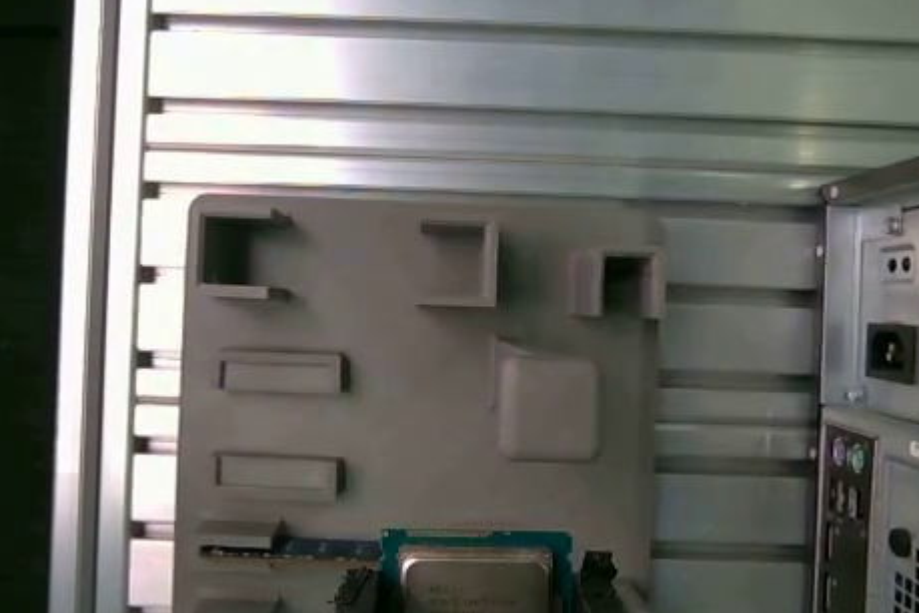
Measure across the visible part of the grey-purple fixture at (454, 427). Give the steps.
Actual size ≈ 21.9 cm
Edges: (178, 418), (654, 434)
Apparent size = √((654 - 178)² + (434 - 418)²) = 476 px
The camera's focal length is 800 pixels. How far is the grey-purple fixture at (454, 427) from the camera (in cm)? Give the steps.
Depth = focal length × actual size / apparent size = 800 × 21.9 / 476 = 36.8 cm
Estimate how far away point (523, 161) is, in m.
0.374
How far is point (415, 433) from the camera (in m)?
0.364
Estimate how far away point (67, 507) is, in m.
0.373
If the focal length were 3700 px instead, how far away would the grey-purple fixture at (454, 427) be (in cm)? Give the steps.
Depth = focal length × actual size / apparent size = 3700 × 21.9 / 476 = 170.2 cm
